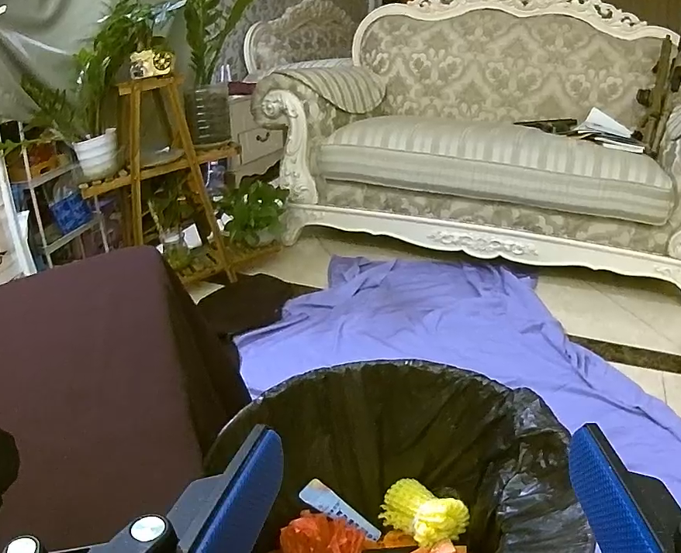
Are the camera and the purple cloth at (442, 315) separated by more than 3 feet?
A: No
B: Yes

B

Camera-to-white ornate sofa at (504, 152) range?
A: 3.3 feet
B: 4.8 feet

B

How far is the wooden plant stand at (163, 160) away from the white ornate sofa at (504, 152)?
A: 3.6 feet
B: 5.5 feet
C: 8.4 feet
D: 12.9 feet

A

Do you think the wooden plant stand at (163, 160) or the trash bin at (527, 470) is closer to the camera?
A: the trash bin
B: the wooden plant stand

A

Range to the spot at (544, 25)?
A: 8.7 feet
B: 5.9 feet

B

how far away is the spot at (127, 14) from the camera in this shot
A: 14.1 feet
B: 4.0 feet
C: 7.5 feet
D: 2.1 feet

B

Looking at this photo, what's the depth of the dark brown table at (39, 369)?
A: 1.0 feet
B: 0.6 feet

A

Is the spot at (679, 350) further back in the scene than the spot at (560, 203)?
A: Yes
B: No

B

